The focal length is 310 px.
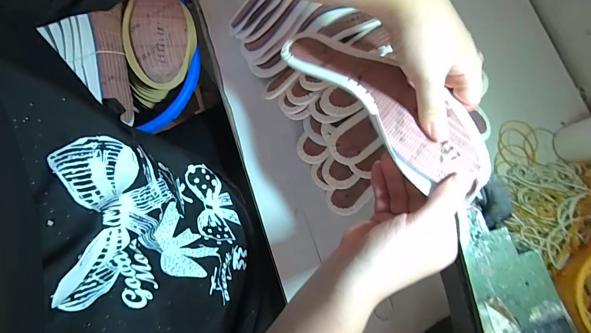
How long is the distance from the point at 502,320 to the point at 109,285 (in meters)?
0.30

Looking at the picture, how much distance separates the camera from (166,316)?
0.699 ft

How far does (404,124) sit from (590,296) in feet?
1.29

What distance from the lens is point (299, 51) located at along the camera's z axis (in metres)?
0.33

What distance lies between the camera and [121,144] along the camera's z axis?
0.23 m

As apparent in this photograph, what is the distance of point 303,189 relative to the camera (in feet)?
1.50

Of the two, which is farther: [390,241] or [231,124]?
[231,124]

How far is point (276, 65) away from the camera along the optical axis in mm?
465

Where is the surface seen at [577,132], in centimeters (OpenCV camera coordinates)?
(39.1, -4.7, 42.5)

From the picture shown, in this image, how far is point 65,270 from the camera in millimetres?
169

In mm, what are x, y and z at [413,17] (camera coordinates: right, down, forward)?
(85, -108, 222)

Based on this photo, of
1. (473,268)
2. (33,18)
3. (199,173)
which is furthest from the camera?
(199,173)

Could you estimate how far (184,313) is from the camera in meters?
0.23

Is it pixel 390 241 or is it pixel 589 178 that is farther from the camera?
pixel 589 178

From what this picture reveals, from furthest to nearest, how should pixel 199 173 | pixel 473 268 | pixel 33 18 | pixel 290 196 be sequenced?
1. pixel 290 196
2. pixel 199 173
3. pixel 473 268
4. pixel 33 18

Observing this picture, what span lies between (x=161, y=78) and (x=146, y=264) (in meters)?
0.33

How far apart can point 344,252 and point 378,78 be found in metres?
0.16

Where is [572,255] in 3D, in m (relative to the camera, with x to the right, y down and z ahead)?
(0.353, 0.113, 0.390)

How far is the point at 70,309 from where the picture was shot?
18.3 cm

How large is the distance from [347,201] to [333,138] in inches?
3.80

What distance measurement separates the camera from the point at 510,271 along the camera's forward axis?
255mm

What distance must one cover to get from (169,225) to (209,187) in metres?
0.10
